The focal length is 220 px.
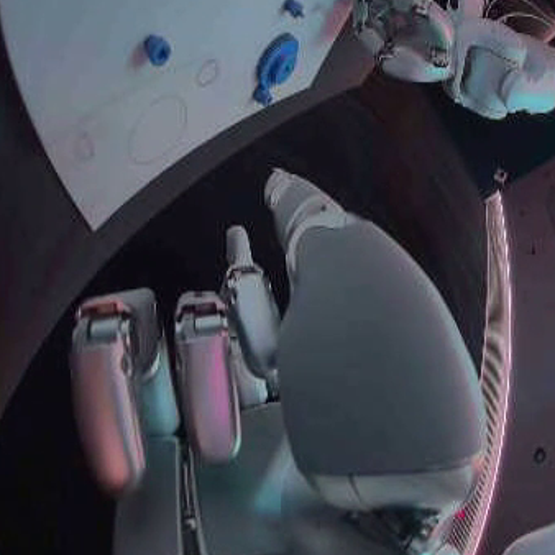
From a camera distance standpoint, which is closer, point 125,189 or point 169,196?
point 125,189

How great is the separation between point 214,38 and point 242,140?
0.667ft

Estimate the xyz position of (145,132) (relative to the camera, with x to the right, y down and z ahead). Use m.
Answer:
(-0.117, -0.099, 0.159)

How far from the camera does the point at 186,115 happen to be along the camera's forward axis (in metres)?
0.187

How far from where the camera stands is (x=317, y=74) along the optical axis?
0.344m

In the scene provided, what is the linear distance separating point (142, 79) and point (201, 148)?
0.497 ft

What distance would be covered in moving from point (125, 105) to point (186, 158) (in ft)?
0.440

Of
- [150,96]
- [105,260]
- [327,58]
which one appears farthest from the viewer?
[327,58]

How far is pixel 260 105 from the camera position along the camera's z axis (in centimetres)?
28.3

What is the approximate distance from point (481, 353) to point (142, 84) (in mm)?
1809

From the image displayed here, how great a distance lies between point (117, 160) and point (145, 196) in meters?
0.089

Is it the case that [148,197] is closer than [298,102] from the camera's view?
Yes

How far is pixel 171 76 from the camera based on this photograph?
0.137 meters

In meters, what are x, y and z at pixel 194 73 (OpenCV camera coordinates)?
(-0.075, -0.139, 0.153)

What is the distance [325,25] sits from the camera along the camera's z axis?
220mm

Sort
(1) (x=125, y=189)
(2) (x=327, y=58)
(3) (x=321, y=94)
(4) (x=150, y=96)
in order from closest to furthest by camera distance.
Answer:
(4) (x=150, y=96) → (1) (x=125, y=189) → (2) (x=327, y=58) → (3) (x=321, y=94)

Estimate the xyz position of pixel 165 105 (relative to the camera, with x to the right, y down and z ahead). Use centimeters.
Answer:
(-9.9, -11.6, 15.6)

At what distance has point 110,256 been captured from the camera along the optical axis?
0.243m

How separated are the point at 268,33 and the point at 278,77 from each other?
0.051 meters

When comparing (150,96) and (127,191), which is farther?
(127,191)

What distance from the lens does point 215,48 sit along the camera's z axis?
0.148 meters

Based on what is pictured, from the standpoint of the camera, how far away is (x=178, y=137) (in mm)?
201

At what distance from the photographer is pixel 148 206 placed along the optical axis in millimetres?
257
